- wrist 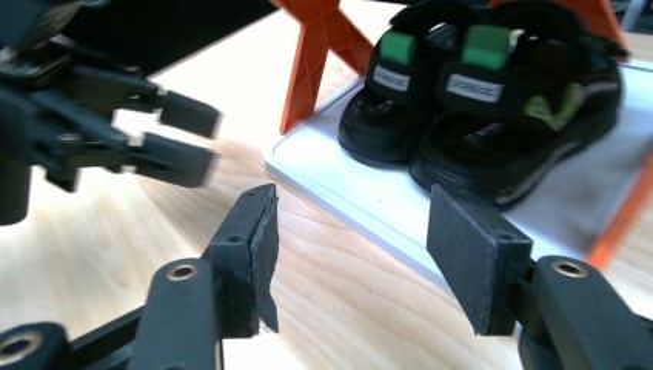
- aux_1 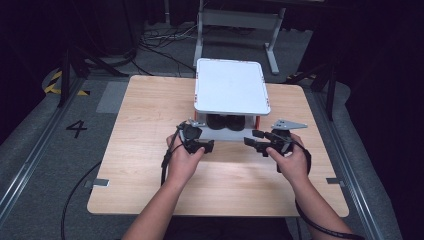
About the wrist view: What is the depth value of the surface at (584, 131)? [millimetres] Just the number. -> 212
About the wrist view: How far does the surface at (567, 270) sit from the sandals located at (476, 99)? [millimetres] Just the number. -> 148
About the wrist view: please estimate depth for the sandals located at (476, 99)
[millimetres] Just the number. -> 193
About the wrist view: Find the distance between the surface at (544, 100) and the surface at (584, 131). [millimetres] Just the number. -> 49
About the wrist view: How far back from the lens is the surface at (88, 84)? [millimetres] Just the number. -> 201
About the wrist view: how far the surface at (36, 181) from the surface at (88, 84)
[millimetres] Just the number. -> 227
